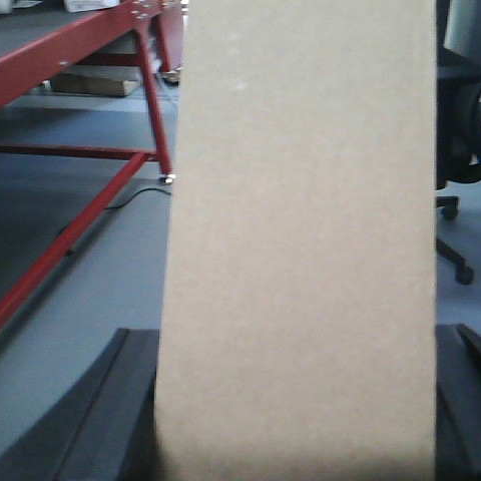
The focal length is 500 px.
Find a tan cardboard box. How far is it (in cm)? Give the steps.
Position in the image: (300, 242)
Opposite edges: (170, 240), (433, 240)
Span in pixels = 433 - 170 = 263 px
True span: about 4.2 cm
Distance from the camera = focal length * true span / span in pixels = 500 * 4.2 / 263 = 8.0 cm
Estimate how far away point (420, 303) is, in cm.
7.9
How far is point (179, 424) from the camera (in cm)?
7.8
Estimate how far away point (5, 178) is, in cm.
225.8
